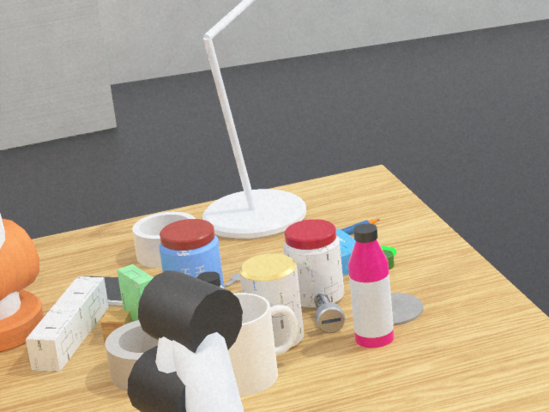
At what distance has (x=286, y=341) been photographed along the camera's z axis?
1892 mm

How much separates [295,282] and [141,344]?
218 millimetres

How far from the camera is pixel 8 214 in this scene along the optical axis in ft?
14.282

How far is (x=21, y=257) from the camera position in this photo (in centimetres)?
202.0

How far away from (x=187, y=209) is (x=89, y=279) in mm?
351

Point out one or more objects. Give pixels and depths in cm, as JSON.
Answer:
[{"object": "box", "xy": [67, 324], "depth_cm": 196.6}, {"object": "jar", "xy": [316, 259], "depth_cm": 199.8}]

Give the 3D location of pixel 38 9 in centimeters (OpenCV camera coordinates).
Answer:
(-74.4, -61.7, 472.1)

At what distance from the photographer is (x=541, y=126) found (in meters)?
4.554

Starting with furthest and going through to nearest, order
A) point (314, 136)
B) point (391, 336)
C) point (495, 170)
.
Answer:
point (314, 136) → point (495, 170) → point (391, 336)

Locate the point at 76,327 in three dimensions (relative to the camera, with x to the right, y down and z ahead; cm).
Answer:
(-26.3, 16.2, 199.6)

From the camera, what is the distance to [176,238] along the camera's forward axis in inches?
78.94

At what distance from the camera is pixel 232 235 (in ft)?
7.429

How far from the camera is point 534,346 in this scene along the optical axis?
1.880m

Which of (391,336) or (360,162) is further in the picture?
(360,162)

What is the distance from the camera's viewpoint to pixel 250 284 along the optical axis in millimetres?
1900

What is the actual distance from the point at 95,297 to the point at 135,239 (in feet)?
0.585

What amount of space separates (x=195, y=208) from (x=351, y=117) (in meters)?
2.450

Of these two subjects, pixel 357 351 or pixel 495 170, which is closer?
pixel 357 351
